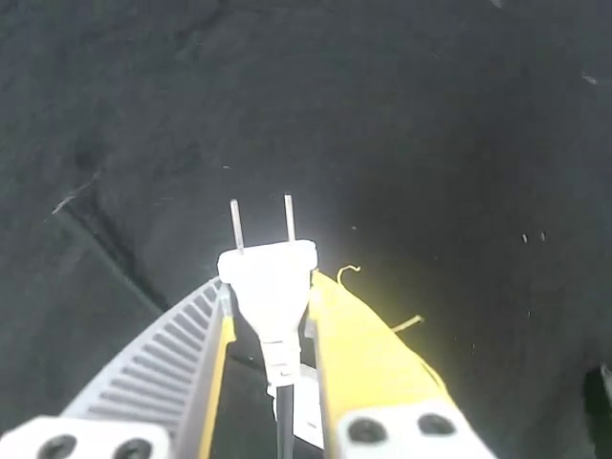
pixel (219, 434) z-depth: 0.222 metres
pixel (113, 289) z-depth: 0.202 metres
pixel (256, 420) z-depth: 0.224 metres
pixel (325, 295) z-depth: 0.124 metres
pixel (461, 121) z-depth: 0.213 metres
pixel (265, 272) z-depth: 0.122 metres
